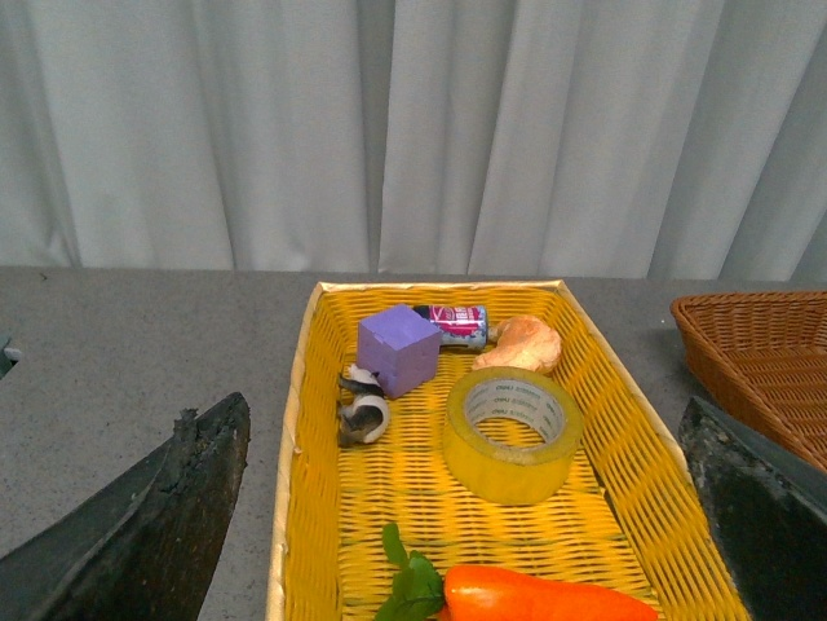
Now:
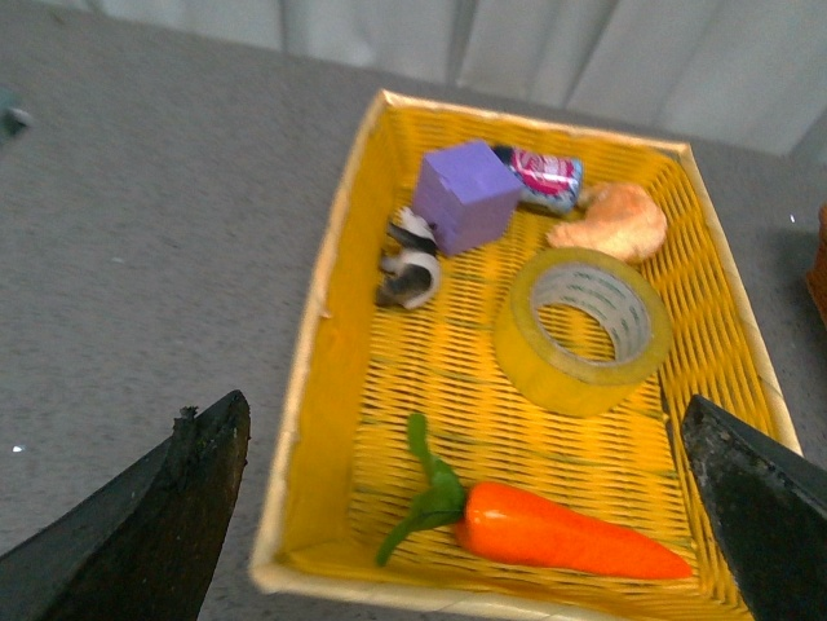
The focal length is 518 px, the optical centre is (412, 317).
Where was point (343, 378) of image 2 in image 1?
[320, 505]
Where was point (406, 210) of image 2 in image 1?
[352, 365]
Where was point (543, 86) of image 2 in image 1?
[446, 261]
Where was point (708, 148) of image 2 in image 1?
[585, 283]
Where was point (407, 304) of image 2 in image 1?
[366, 438]
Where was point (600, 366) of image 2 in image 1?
[530, 450]
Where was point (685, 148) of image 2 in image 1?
[559, 282]
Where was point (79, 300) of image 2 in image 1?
[72, 493]
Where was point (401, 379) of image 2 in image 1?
[371, 503]
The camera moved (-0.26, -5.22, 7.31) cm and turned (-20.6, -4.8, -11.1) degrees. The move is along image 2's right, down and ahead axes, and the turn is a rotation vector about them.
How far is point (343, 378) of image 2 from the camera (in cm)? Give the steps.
In image 1: (320, 505)
Lens distortion: small
Without the rotation = (320, 505) rotated by (20.6, 4.8, 11.1) degrees = (354, 296)
Parallax in y = 296 - 378 = -82 px
Pixels from centre = 296 - 317 = -21 px
Depth = (focal length × move down - pixels from centre × move ahead) / parallax = (518 × (-5.22) - (-21) × 7.31) / (-82) = (-2703.96 - (-153.51)) / (-82) = -2550.45 / (-82) = 31.1 cm
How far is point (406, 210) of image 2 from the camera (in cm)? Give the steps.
In image 1: (352, 365)
Lens distortion: small
Without the rotation = (352, 365) rotated by (20.6, 4.8, 11.1) degrees = (405, 168)
Parallax in y = 168 - 210 = -42 px
Pixels from centre = 168 - 317 = -149 px
Depth = (focal length × move down - pixels from centre × move ahead) / parallax = (518 × (-5.22) - (-149) × 7.31) / (-42) = (-2703.96 - (-1089.19)) / (-42) = -1614.77 / (-42) = 38.4 cm
